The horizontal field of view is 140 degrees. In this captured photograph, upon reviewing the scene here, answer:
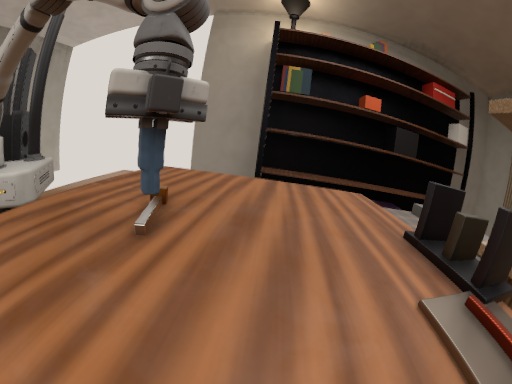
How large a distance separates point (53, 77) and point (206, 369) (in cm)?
569.2

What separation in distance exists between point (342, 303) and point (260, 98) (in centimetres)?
294.5

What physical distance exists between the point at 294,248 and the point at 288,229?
5.5 cm

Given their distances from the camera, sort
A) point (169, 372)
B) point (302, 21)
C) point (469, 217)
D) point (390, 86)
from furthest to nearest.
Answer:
point (302, 21) → point (390, 86) → point (469, 217) → point (169, 372)

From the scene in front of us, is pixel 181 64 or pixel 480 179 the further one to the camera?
pixel 480 179

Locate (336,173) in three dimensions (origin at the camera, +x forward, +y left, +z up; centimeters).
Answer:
(271.9, -110.1, 25.3)

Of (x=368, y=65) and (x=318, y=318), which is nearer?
(x=318, y=318)

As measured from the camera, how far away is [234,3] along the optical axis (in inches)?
85.87

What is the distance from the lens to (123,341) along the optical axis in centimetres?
8.3

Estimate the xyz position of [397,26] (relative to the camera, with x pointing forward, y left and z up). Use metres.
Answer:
(1.834, -2.022, 2.365)

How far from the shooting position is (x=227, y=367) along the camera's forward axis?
0.085 metres

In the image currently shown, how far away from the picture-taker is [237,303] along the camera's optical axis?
139mm

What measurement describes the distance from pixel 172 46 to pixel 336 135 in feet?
9.098

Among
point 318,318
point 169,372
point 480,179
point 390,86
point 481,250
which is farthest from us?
point 480,179

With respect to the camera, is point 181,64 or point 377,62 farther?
point 377,62

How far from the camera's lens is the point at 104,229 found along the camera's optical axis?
20.2 centimetres

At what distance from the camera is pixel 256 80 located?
267.8 centimetres

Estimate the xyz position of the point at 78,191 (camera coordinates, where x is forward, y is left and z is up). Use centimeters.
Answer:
(30.2, 34.1, 0.1)

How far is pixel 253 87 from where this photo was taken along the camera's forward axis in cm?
270.6

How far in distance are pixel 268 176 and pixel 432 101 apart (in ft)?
8.992

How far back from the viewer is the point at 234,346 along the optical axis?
10.1 centimetres

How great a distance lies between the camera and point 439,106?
213.0 cm

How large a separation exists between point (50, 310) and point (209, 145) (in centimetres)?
301.9
